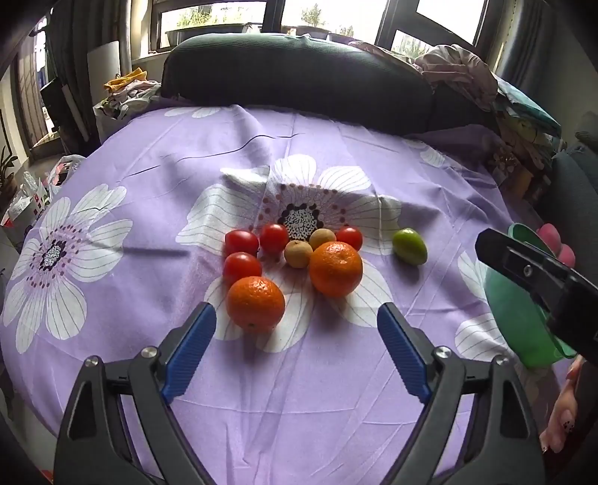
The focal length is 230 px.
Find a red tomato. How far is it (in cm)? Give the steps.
Location: (239, 265)
Edges: (222, 271), (259, 261)
Size in pixels = sqrt((259 - 222)^2 + (271 - 261)^2) = 38 px
Real size ≈ 3.0 cm
Distance from the camera = focal length * real size / size in pixels = 230 * 3.0 / 38 = 18.2 cm
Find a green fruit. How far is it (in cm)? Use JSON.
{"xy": [410, 248], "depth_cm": 21.8}
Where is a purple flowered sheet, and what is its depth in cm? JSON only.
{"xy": [310, 401], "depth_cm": 13.0}
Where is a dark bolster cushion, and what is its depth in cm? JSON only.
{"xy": [337, 81], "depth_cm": 44.9}
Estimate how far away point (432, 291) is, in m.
0.210
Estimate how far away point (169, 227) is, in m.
0.194
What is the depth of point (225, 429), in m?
0.104
